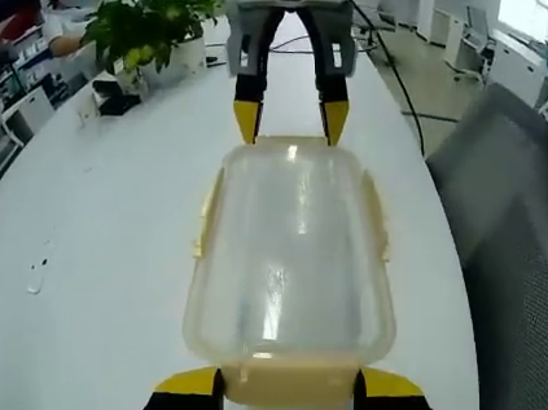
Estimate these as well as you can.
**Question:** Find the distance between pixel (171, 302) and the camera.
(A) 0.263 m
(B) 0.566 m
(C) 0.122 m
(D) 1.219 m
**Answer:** A

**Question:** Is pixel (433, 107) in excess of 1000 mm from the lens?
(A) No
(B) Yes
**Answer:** B

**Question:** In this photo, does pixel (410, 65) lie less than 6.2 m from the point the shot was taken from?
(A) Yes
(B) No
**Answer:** A

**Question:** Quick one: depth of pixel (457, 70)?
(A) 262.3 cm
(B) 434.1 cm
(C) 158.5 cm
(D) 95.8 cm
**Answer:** A

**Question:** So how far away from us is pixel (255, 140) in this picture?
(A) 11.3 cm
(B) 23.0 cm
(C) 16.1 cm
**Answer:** B

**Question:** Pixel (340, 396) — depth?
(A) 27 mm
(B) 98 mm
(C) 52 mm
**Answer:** B

